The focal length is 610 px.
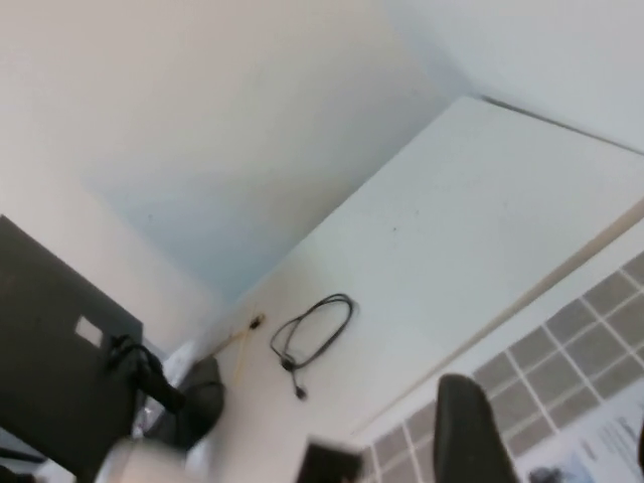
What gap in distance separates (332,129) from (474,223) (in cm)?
51.5

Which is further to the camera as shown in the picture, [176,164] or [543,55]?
[176,164]

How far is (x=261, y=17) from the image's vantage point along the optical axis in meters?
1.08

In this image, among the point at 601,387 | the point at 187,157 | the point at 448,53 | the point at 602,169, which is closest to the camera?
the point at 601,387

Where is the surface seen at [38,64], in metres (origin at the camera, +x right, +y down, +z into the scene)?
(-0.476, -0.321, 1.042)

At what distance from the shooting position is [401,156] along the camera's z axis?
109.3 centimetres

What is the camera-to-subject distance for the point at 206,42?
107.9 cm

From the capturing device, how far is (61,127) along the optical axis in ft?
3.59

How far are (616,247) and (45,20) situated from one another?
93.7 cm

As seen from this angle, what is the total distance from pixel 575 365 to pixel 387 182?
2.038 ft

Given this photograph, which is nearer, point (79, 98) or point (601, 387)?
point (601, 387)

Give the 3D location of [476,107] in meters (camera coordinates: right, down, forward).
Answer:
(0.256, -0.241, 1.004)

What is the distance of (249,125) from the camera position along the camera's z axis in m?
1.16

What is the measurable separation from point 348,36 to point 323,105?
0.424 ft

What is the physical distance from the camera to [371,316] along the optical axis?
0.75 m

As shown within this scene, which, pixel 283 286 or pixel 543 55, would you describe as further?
pixel 283 286

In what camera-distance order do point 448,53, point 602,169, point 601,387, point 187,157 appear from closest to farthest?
point 601,387 < point 602,169 < point 448,53 < point 187,157

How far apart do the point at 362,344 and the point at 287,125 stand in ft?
1.91

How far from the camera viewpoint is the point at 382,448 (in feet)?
1.84

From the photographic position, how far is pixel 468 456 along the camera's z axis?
8.4 cm

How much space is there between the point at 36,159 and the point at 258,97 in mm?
416

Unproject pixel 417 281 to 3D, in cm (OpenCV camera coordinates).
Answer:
(11.7, 3.3, 73.5)

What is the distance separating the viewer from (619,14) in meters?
0.46
